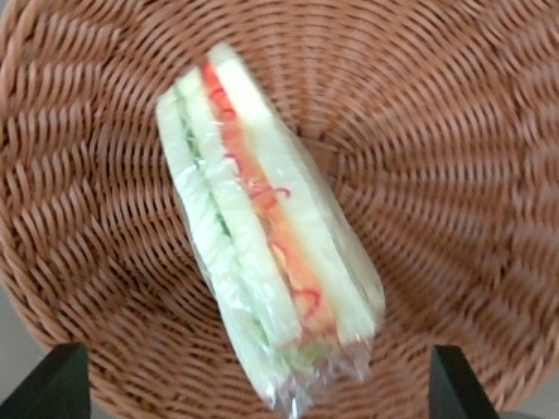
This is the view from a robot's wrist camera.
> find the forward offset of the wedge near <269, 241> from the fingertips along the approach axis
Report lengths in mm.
52 mm
